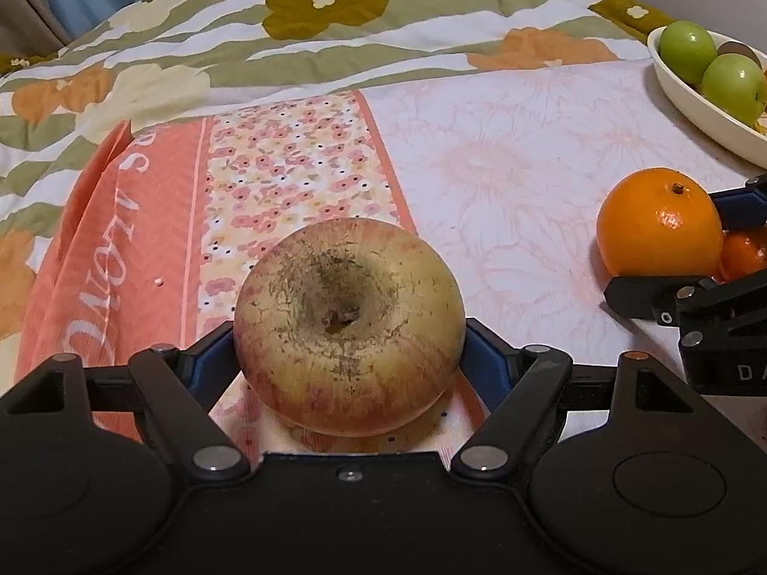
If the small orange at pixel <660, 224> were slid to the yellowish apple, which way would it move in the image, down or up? down
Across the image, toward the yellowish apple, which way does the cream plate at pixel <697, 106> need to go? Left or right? left
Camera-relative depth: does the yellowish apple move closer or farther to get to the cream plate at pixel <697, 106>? farther
